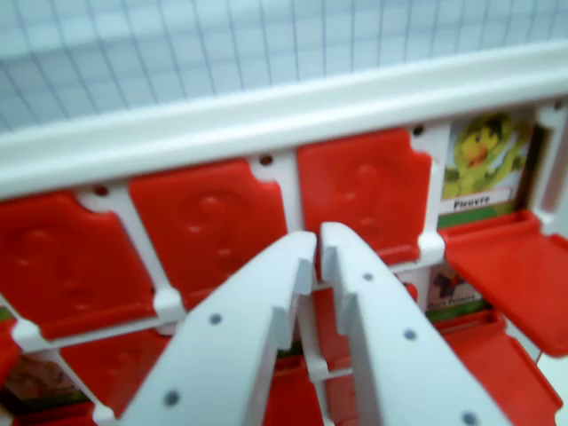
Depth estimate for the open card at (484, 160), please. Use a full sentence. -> Seen from the camera, the open card at (484, 160) lies at a depth of 7.1 centimeters.
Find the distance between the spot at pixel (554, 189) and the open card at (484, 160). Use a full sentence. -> In the real scene, the spot at pixel (554, 189) and the open card at (484, 160) are separated by 1.8 centimeters, point to point.
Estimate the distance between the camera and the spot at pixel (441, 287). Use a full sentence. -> The depth of the spot at pixel (441, 287) is 9.4 centimeters.
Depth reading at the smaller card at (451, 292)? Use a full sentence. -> The smaller card at (451, 292) appears at a camera distance of 9.6 centimeters.
